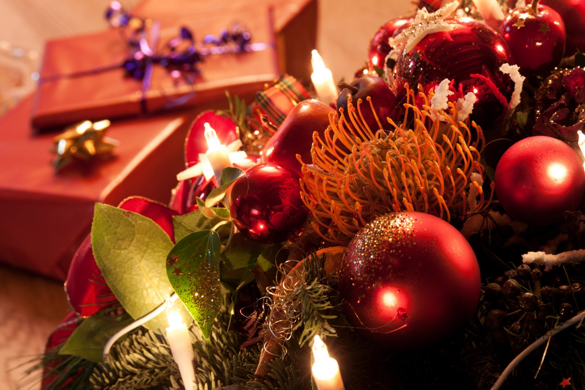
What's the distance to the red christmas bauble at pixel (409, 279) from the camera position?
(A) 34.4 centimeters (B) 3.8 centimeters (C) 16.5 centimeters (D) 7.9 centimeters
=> A
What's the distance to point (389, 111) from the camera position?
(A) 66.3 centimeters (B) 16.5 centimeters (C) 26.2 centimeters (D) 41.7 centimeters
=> D
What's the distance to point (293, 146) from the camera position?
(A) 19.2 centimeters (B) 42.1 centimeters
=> B
